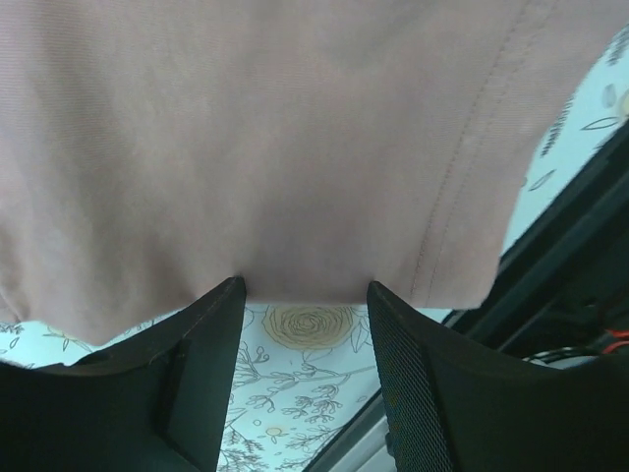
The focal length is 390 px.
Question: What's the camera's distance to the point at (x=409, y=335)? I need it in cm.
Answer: 8.8

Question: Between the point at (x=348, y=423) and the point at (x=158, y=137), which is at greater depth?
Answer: point at (x=348, y=423)

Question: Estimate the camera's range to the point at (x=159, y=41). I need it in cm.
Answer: 10.0

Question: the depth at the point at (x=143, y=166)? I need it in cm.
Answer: 12.2

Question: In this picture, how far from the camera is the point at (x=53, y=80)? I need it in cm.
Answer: 10.3

